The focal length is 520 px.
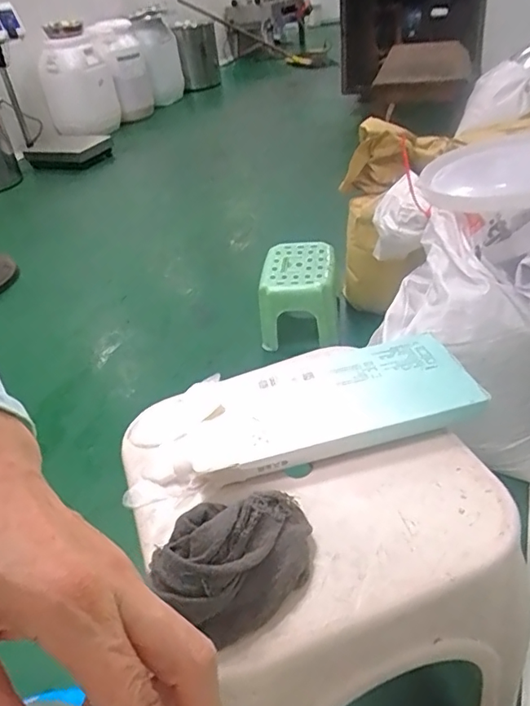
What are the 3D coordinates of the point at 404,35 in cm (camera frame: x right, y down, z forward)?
(55.3, -125.6, 206.6)

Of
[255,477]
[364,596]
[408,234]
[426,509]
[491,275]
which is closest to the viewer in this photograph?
[364,596]

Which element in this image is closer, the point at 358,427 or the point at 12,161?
the point at 358,427

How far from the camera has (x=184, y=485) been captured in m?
0.451

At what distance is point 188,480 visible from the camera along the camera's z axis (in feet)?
1.484

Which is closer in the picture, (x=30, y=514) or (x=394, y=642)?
(x=30, y=514)

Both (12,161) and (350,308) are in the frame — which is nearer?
(350,308)

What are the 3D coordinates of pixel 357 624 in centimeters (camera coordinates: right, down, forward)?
(6.2, 18.3, 35.1)

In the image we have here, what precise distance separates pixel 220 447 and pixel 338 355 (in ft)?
0.543

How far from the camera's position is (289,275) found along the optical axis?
4.108ft

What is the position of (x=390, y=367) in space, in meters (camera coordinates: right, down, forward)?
(0.120, 0.014, 0.502)

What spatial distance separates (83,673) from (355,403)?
1.118ft

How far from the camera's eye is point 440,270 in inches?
34.90

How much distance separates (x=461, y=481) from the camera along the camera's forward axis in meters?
0.426

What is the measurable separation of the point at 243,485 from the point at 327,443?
8.1 cm

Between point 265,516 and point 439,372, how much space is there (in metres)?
0.223

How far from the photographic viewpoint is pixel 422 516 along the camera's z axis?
1.329 ft

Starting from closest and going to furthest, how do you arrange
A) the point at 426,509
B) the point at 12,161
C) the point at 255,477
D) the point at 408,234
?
the point at 426,509 < the point at 255,477 < the point at 408,234 < the point at 12,161

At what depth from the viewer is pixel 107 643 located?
17.3 cm

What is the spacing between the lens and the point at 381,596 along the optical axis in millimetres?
358

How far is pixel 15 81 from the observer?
234.8 centimetres

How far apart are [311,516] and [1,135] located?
239.6cm

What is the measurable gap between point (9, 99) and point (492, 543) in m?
2.707
